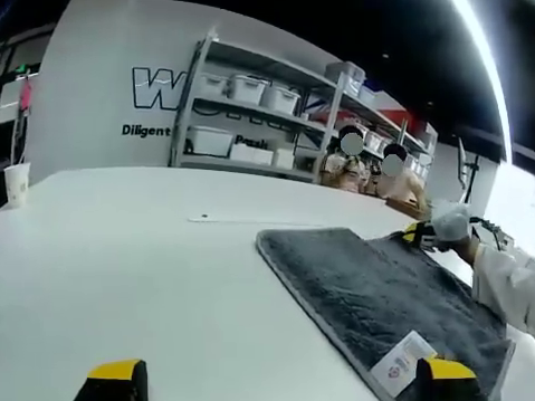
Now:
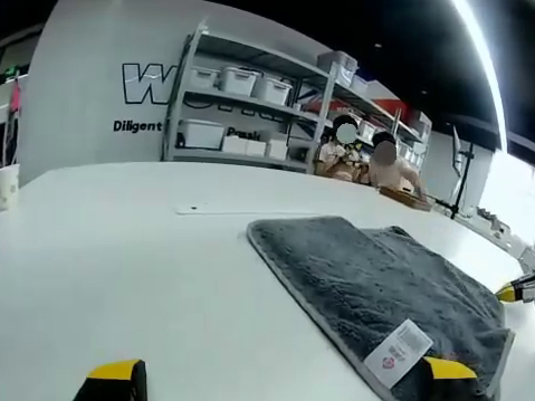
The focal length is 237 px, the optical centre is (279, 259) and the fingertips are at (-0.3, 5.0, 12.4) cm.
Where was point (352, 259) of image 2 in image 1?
[359, 271]
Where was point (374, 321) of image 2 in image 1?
[381, 332]
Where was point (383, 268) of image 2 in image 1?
[389, 280]
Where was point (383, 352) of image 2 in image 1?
[389, 362]
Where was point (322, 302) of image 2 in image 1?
[330, 312]
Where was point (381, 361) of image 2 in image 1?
[387, 370]
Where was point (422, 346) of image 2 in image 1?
[426, 356]
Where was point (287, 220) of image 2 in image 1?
[295, 231]
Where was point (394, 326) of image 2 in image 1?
[400, 337]
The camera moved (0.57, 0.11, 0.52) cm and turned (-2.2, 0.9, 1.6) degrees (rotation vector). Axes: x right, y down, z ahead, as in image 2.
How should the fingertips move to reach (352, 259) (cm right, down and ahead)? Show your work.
In image 1: (359, 271)
Lens distortion: small
Without the rotation = (359, 271) rotated by (2.2, -0.9, -1.6) degrees = (355, 260)
Disparity in x = 355 − 352 = 3 px, too small to triangulate
Depth by eye ≈ 28.3 cm
Right of the camera ≈ 9.0 cm
Down from the camera ≈ 0.0 cm
Offset = (right, down, depth) − fingertips = (9.0, 0.0, 28.3) − (-0.3, 5.0, 12.4) = (9.3, -5.0, 15.9) cm
Would the fingertips close on that exact spot? no
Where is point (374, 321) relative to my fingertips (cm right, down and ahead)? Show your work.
In image 1: (381, 332)
Lens distortion: too large to triangulate
Depth by eye ≈ 18.0 cm
Right of the camera ≈ 7.9 cm
Down from the camera ≈ 5.1 cm
Offset = (right, down, depth) − fingertips = (7.9, 5.1, 18.0) − (-0.3, 5.0, 12.4) = (8.2, 0.1, 5.6) cm
Would the fingertips close on that exact spot? no
